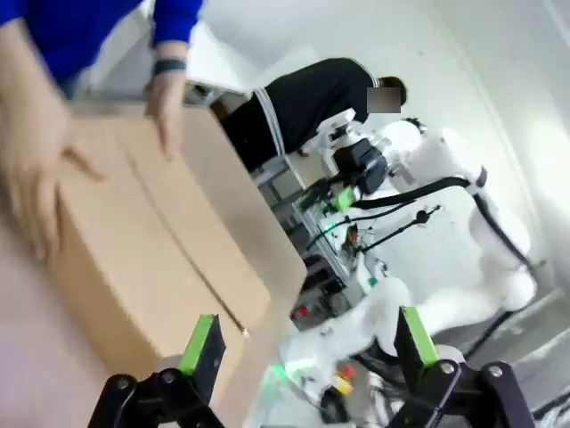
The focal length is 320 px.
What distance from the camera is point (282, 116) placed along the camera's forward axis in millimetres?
1506

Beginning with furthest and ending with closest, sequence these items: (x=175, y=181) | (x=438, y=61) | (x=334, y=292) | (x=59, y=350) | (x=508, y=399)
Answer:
(x=438, y=61)
(x=334, y=292)
(x=175, y=181)
(x=59, y=350)
(x=508, y=399)

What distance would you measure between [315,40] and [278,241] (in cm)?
297.0

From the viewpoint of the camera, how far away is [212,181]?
2.483ft

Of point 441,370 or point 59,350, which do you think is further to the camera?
point 59,350

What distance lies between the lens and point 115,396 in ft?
0.259

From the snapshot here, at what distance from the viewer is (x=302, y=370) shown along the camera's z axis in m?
0.856

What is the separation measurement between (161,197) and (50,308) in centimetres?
20.4

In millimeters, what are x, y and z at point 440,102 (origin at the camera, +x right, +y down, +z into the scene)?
(1657, -1420, 3124)

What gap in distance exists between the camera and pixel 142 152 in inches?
16.01

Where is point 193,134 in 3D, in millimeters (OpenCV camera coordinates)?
(-255, -251, 791)

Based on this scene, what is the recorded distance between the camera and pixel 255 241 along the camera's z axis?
0.803m

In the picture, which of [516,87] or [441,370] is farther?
[516,87]

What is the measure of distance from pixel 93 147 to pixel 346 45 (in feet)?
11.327

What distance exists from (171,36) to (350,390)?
3.604 ft

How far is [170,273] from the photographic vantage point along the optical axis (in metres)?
0.353

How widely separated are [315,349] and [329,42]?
3.246 m

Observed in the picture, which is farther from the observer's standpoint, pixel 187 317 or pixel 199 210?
pixel 199 210

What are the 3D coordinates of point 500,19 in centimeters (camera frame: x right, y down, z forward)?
(162.5, -163.2, 172.1)

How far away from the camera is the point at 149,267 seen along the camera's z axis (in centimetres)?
33.0

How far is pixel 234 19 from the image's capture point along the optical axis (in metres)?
2.022

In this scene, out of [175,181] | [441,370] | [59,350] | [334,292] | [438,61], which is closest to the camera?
[441,370]

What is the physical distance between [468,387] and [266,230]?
822 millimetres
